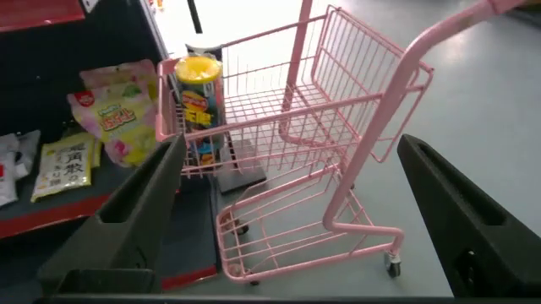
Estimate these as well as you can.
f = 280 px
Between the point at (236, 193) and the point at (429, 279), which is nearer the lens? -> Looks like the point at (429, 279).
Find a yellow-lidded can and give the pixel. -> (199, 110)
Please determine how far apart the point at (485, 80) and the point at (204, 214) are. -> Around 1.921 m, point to point.
